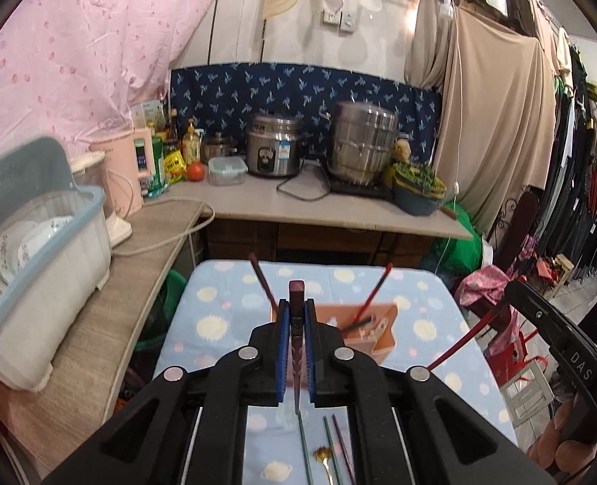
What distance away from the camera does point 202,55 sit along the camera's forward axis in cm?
94.3

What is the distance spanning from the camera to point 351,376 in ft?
0.214

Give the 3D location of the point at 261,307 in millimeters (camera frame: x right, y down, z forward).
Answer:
(-77, 137, 495)

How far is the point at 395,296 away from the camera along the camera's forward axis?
1.830ft

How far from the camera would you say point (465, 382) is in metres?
0.350

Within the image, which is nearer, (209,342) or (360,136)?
(209,342)

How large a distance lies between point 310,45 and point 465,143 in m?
0.976

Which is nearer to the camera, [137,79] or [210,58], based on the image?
[137,79]

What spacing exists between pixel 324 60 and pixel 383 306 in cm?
125.8

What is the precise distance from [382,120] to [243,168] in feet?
1.853

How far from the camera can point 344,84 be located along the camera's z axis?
1.008 metres

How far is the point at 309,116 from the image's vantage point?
111.5cm

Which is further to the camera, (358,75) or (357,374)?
(358,75)

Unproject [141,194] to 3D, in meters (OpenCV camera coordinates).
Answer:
(-0.496, -0.152, 0.644)

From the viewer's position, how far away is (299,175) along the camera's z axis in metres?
1.090

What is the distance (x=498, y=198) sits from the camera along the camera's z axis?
3.519 ft

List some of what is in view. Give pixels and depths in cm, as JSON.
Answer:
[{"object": "spotted blue tablecloth", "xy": [216, 322], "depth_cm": 44.8}]

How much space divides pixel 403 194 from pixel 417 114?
54.0cm
